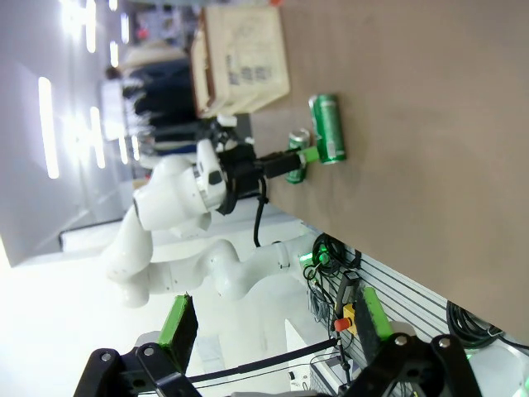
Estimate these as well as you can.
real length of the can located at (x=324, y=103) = 5 in
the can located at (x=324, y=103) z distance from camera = 21 in
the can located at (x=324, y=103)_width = 2 in
